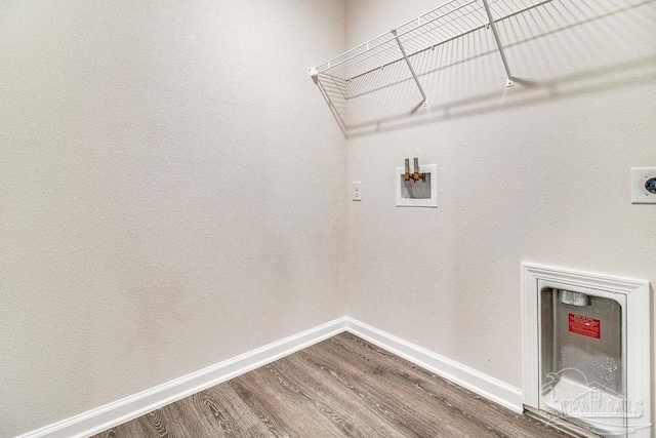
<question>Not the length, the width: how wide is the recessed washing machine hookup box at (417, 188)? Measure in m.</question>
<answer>approx. 0.236 m</answer>
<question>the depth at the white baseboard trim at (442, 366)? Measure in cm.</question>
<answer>approx. 188.5 cm</answer>
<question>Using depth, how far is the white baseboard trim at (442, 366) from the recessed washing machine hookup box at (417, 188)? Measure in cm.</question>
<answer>approx. 91.1 cm</answer>
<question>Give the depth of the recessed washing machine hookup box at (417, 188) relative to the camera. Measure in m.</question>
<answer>approx. 1.965 m</answer>
